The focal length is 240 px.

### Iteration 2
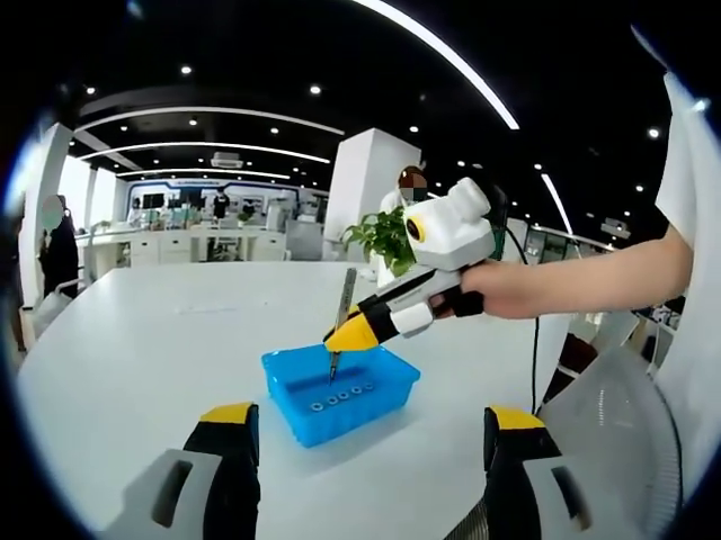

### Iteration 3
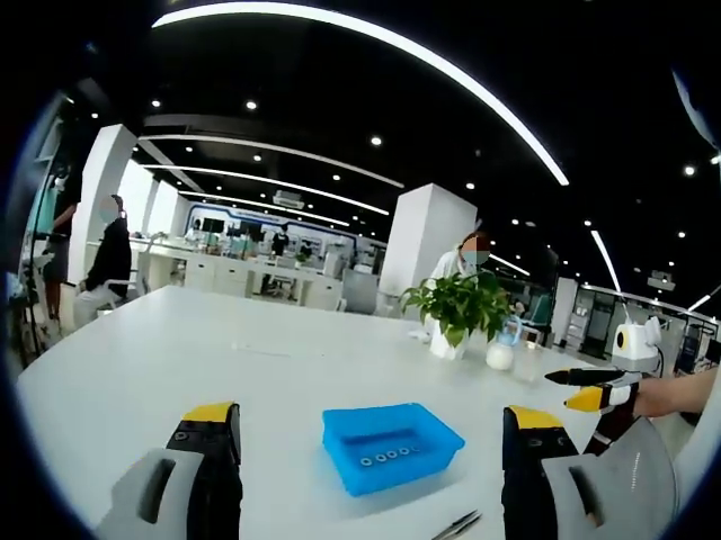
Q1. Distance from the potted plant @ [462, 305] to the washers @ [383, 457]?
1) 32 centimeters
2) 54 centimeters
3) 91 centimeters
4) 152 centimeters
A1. 2) 54 centimeters

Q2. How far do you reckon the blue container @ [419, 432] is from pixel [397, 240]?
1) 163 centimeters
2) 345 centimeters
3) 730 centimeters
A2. 2) 345 centimeters

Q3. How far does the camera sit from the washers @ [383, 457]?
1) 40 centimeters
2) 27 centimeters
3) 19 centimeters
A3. 2) 27 centimeters

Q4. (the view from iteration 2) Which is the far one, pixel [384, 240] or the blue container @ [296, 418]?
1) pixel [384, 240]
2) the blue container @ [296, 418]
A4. 1) pixel [384, 240]

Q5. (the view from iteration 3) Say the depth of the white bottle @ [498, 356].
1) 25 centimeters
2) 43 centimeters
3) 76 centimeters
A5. 3) 76 centimeters

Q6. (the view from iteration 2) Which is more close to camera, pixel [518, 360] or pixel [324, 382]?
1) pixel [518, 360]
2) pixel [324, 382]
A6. 2) pixel [324, 382]

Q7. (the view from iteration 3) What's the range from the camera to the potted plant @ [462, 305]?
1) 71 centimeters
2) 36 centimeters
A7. 1) 71 centimeters

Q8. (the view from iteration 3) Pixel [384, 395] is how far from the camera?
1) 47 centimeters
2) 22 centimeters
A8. 1) 47 centimeters

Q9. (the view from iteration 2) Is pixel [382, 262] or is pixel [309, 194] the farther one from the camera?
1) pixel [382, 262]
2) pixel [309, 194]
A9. 2) pixel [309, 194]

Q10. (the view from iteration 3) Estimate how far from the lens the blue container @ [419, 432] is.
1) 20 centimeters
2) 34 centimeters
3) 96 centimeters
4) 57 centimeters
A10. 2) 34 centimeters

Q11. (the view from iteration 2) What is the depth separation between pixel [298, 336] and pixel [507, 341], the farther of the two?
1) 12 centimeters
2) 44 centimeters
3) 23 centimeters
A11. 1) 12 centimeters

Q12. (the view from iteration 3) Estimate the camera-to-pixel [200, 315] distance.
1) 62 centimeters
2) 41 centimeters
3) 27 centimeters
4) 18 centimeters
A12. 1) 62 centimeters

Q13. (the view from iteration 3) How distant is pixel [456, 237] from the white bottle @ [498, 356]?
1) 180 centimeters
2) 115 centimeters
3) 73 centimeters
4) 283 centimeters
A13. 4) 283 centimeters

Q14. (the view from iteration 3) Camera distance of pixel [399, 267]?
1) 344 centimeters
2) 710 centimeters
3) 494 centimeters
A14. 1) 344 centimeters

